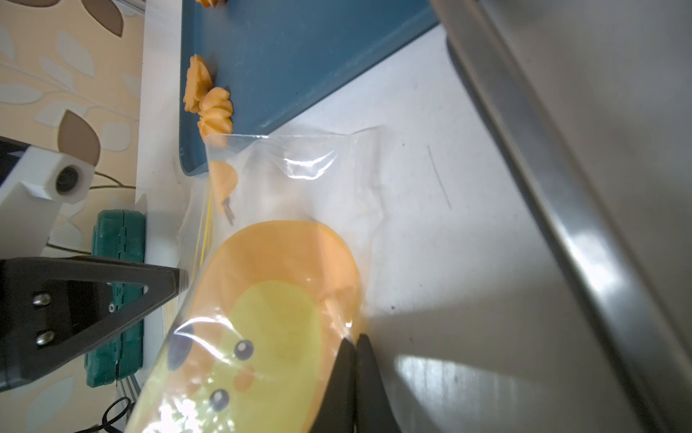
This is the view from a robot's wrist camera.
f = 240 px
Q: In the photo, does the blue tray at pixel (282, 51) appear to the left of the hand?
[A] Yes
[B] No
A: A
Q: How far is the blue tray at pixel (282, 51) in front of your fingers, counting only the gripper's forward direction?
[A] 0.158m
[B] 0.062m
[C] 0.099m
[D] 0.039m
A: C
